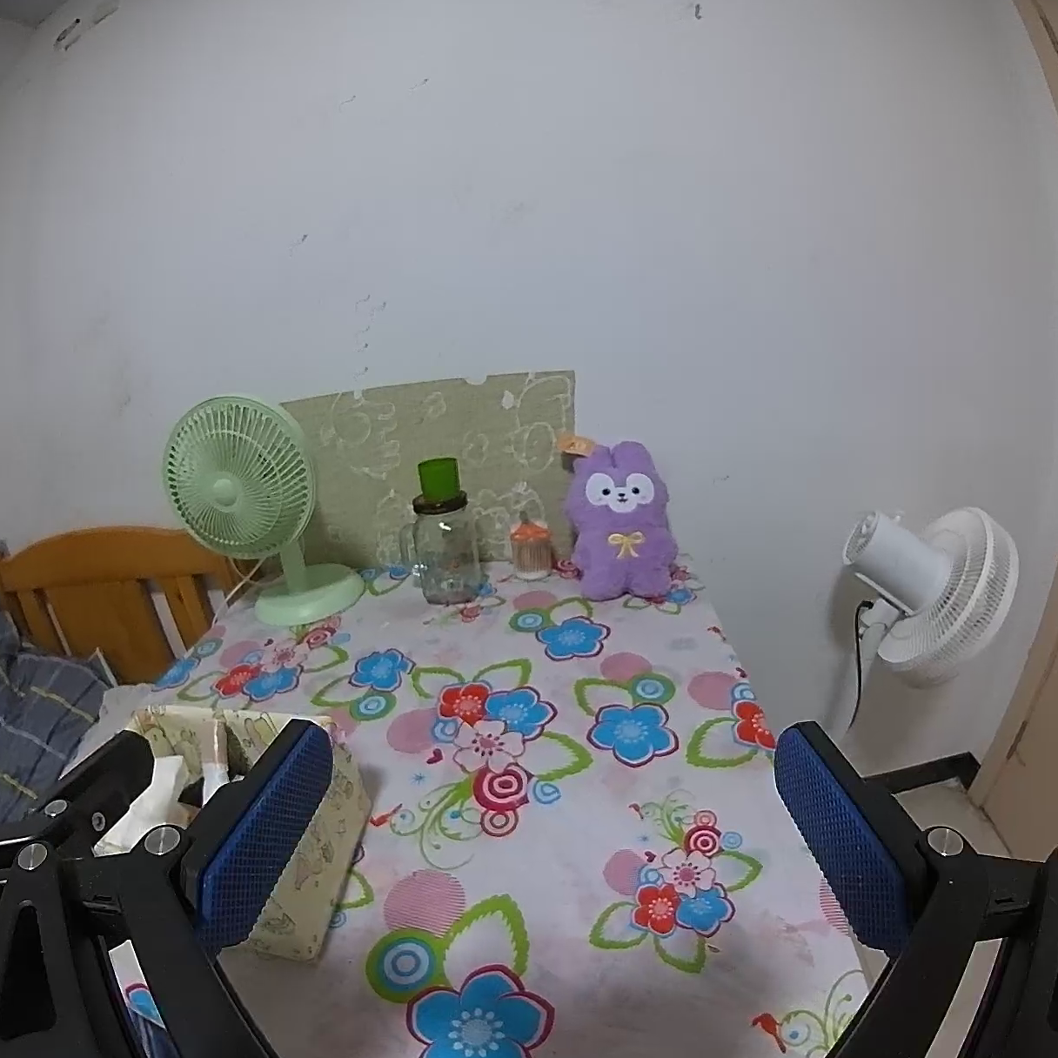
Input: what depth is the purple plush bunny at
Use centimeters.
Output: roughly 68.2 centimetres
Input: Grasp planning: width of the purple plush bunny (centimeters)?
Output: roughly 12.9 centimetres
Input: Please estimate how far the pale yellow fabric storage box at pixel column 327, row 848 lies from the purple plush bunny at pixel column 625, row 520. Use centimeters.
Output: roughly 51.8 centimetres
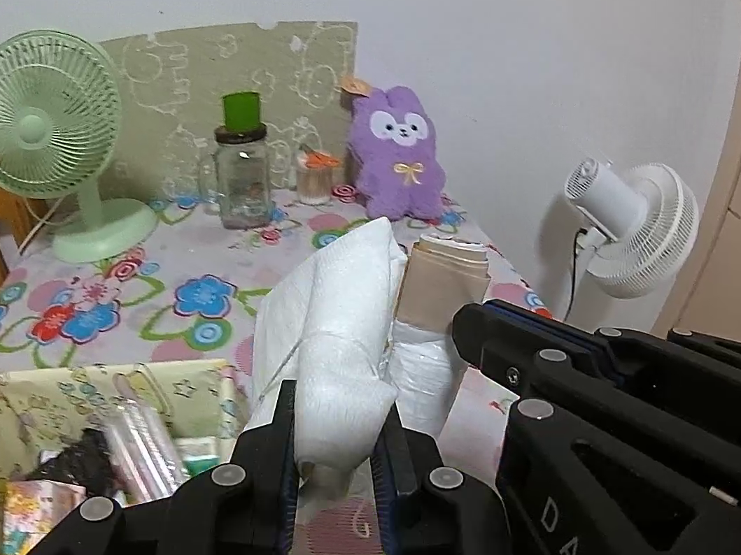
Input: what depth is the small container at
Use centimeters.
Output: roughly 64.4 centimetres
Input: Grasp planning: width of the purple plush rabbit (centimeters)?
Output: roughly 13.7 centimetres
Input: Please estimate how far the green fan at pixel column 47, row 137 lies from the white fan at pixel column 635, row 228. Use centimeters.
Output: roughly 93.2 centimetres
